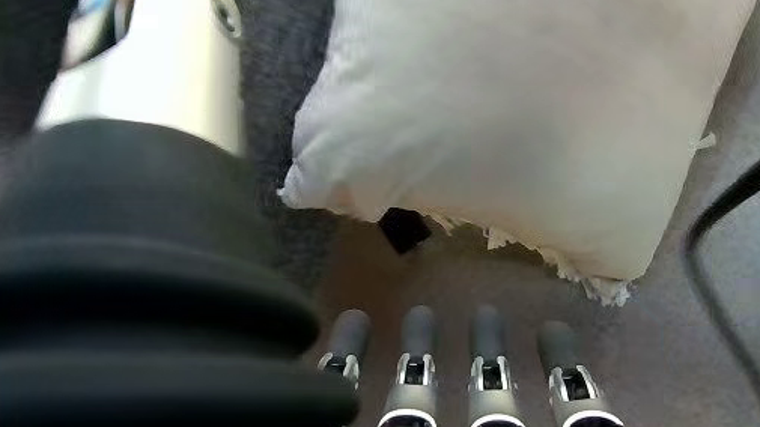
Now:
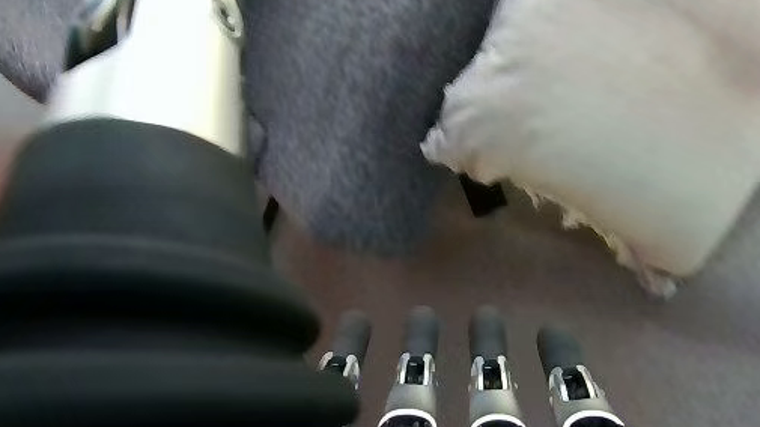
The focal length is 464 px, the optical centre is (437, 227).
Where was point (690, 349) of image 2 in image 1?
[663, 364]
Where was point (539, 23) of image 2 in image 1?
[384, 9]
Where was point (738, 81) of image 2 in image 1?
[643, 42]
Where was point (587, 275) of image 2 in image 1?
[533, 296]
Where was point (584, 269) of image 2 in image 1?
[528, 290]
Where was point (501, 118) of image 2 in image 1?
[369, 137]
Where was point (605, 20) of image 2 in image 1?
out of view
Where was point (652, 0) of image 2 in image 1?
out of view
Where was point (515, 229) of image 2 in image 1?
[445, 257]
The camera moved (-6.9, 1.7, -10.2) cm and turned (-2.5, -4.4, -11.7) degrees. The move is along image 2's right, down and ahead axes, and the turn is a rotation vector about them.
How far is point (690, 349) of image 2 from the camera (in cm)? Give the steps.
Same point in image 1: (663, 364)
Lens distortion: small
Without the rotation = (663, 364) rotated by (2.5, 4.4, 11.7) degrees = (673, 395)
Parallax in y = 395 - 349 = 46 px
Pixels from centre = 395 - 227 = 168 px
Depth = (focal length × move down - pixels from centre × move ahead) / parallax = (464 × 1.7 - 168 × (-10.2)) / 46 = (788.8 - (-1713.6)) / 46 = 2502.4 / 46 = 54.4 cm
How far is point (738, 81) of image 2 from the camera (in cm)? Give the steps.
Same point in image 1: (643, 42)
Lens distortion: too large to triangulate
Depth ≈ 44.4 cm
